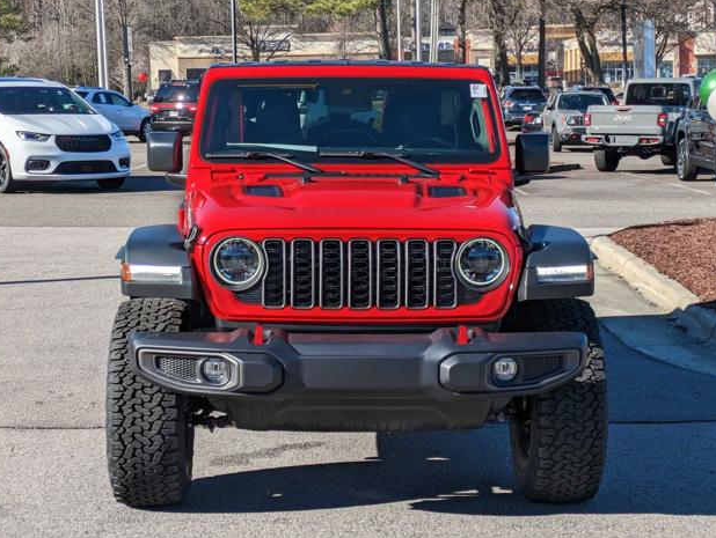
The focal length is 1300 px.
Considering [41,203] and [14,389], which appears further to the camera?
[41,203]

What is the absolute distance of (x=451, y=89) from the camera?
6.58 meters

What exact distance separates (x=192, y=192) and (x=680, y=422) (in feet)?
9.53

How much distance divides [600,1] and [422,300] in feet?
140

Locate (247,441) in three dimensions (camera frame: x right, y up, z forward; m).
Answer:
(-0.56, -0.87, 6.60)

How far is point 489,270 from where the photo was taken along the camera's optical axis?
5.20m

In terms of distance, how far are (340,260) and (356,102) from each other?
1.56m

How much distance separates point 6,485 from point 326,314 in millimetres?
1807

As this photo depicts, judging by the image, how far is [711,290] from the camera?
10.3 meters

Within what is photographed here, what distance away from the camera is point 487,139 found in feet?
21.2

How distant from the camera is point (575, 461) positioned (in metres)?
5.23

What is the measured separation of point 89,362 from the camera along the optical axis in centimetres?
845

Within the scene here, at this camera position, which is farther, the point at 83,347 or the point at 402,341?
the point at 83,347

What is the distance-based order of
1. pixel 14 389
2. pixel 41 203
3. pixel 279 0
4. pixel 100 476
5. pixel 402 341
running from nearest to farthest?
pixel 402 341, pixel 100 476, pixel 14 389, pixel 41 203, pixel 279 0

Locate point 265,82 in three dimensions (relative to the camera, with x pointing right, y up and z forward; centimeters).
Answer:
(-46, 94, 655)

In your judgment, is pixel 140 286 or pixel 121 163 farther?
pixel 121 163

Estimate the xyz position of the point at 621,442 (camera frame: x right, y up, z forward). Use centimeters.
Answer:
(133, -88, 657)

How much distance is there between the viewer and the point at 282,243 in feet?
16.7

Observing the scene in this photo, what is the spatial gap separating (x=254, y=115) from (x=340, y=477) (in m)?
1.83

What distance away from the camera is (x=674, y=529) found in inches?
207

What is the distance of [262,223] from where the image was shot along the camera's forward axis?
5.12 metres

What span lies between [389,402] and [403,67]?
7.57 ft

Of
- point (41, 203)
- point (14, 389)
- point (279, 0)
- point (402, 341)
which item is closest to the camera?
point (402, 341)
